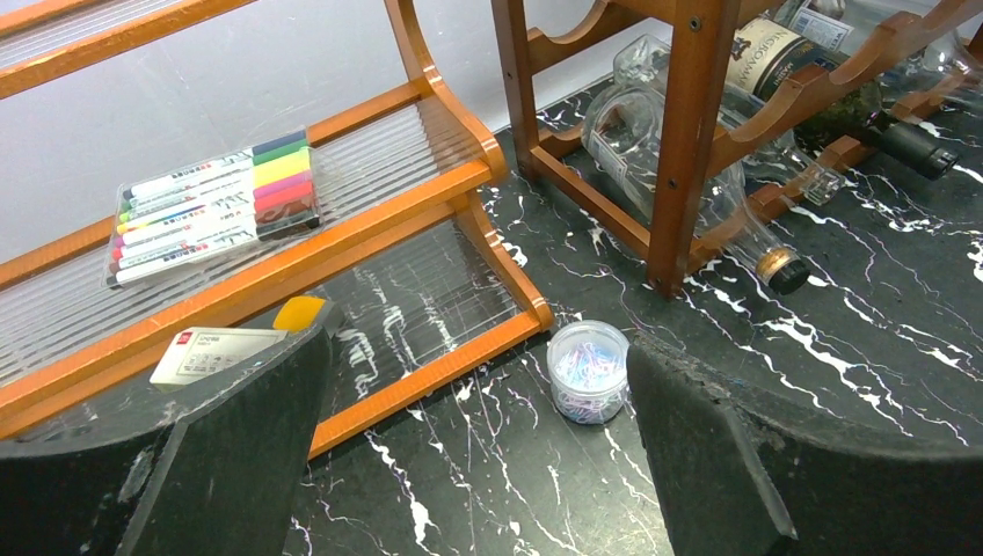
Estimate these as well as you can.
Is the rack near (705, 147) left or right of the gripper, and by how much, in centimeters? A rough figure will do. 14 centimeters to the right
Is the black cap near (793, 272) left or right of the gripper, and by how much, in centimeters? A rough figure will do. 23 centimeters to the right
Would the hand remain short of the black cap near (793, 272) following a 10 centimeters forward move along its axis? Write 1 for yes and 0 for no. 1
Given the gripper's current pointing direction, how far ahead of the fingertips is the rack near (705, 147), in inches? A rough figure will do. 7 inches
